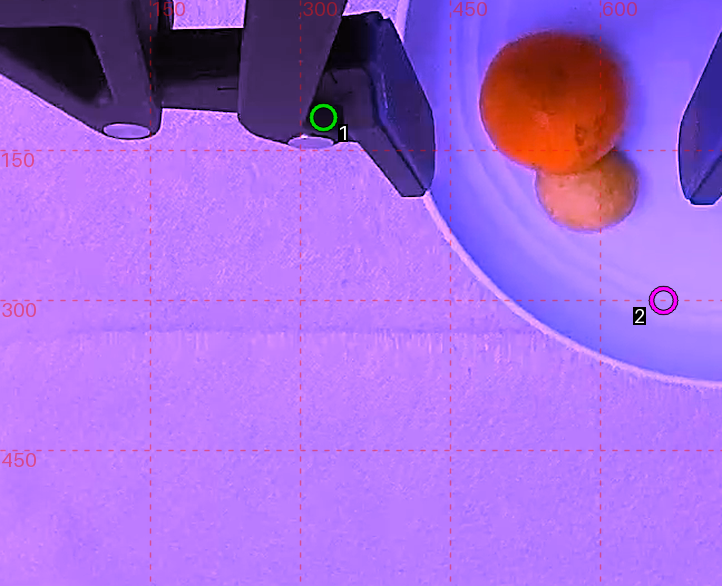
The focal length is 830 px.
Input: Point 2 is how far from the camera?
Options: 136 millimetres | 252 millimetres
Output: 252 millimetres
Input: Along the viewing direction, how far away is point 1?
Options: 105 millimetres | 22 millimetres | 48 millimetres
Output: 105 millimetres
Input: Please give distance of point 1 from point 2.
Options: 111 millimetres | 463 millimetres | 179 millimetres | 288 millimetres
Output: 179 millimetres
